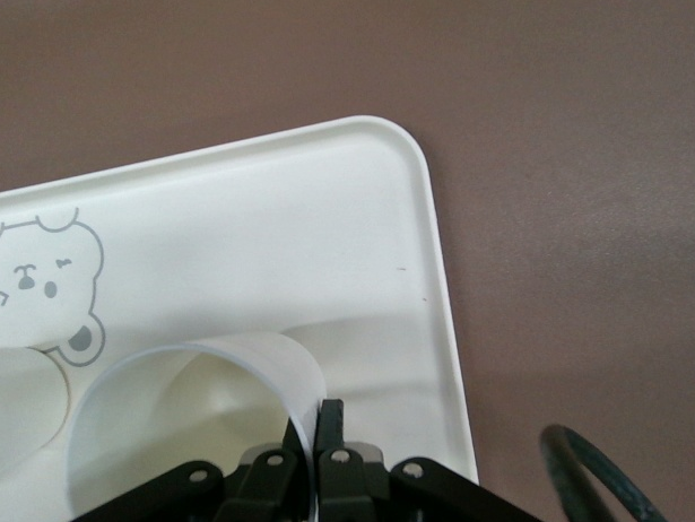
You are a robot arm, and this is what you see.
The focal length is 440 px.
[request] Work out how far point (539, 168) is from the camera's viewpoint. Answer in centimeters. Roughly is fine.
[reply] 21
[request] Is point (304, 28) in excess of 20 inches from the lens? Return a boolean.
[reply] false
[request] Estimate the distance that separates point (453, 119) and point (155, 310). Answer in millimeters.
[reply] 187
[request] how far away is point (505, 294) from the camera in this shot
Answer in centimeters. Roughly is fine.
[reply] 21
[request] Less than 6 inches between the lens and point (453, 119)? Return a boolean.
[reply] false
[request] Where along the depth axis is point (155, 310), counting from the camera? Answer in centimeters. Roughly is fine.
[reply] 24
